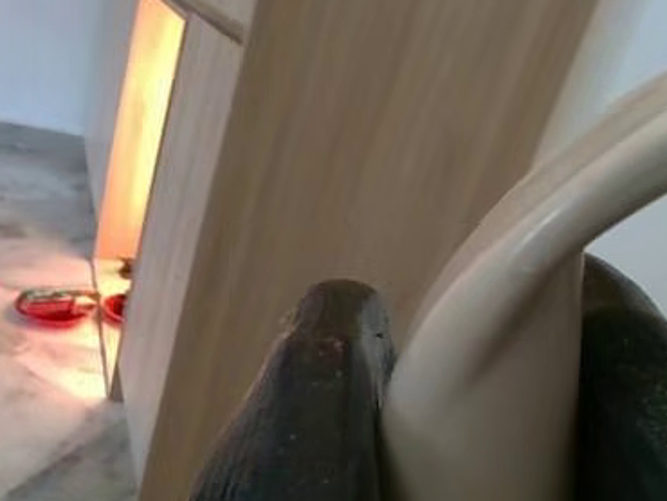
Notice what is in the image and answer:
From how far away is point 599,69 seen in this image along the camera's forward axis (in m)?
0.969

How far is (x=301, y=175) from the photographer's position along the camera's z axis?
941mm

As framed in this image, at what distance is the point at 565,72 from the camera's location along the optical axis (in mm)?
1003

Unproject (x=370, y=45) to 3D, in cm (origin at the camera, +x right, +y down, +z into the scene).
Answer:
(4.4, -24.5, 90.3)

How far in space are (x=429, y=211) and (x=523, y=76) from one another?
216 mm

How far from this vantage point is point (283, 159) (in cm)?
92.6

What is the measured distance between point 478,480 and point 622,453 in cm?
1.2

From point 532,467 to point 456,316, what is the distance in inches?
0.63

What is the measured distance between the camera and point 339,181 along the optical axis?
0.961 meters

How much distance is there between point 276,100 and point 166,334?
1.213 feet

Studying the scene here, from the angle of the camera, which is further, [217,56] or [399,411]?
[217,56]

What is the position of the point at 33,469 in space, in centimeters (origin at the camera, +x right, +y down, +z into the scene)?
(-49.5, 36.2, 119.1)

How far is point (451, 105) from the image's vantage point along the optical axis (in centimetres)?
96.8

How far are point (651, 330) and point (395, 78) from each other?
888 mm

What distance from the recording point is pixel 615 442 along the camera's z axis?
62 millimetres

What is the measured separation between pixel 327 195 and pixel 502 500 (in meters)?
0.904

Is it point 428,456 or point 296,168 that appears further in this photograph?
point 296,168

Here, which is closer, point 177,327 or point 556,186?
point 556,186

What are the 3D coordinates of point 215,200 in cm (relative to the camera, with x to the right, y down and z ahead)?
(-14.7, -6.0, 92.3)

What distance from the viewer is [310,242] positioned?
0.984 meters

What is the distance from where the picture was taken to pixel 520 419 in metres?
0.063
